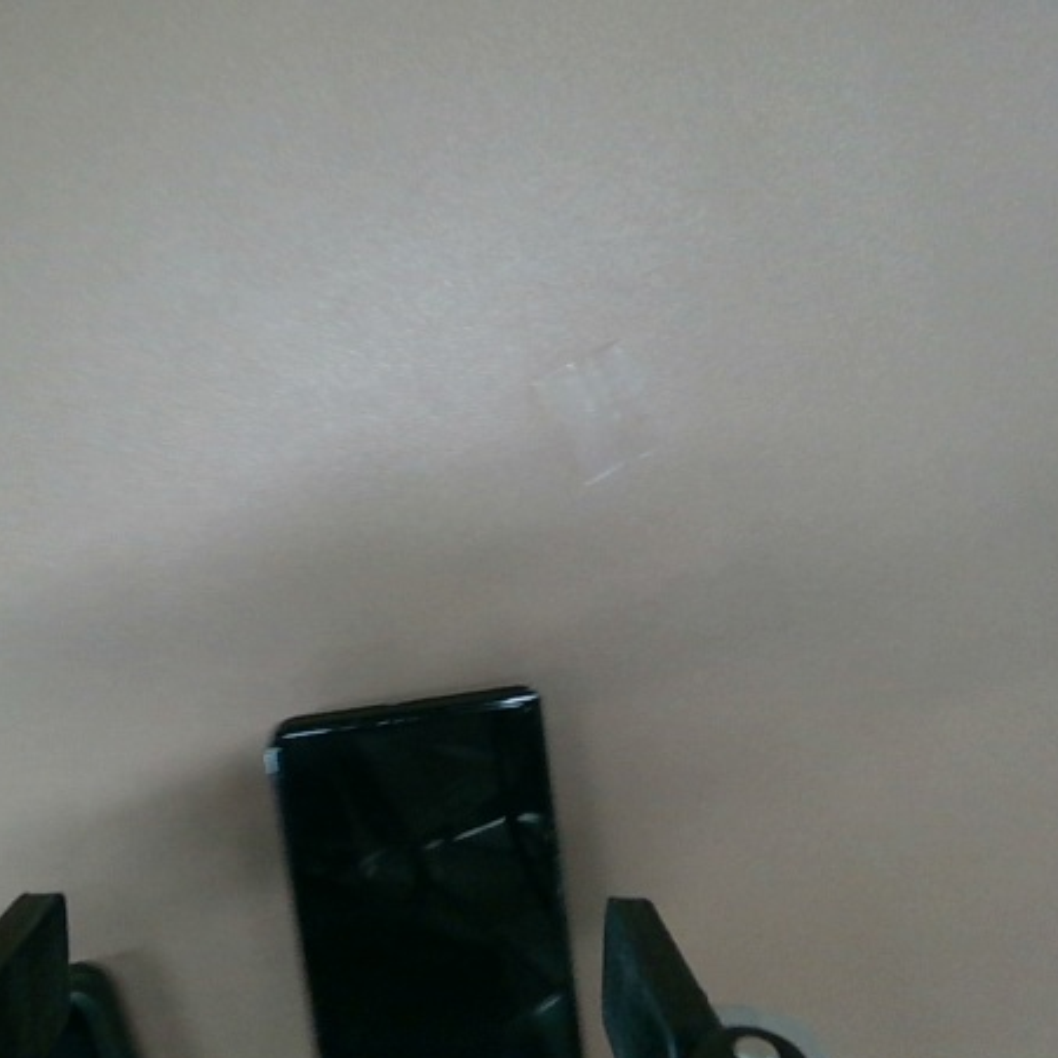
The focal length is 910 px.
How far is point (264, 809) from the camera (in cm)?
24.5
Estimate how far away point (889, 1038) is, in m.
0.258
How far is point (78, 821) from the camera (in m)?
0.243
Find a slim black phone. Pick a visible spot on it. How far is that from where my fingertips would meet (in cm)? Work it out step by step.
Where the fingertips would meet: pixel (338, 919), depth ≈ 16.4 cm
Slim black phone: pixel (417, 809), depth ≈ 23.0 cm
Ahead = object depth - fingertip depth = 23.0 - 16.4 = 6.6 cm
Right of the fingertips ≈ 1.6 cm
Down from the fingertips ≈ -0.3 cm
Distance = √(ahead² + right² + down²) = √(6.6² + 1.6² + (-0.3)²) = 6.8 cm
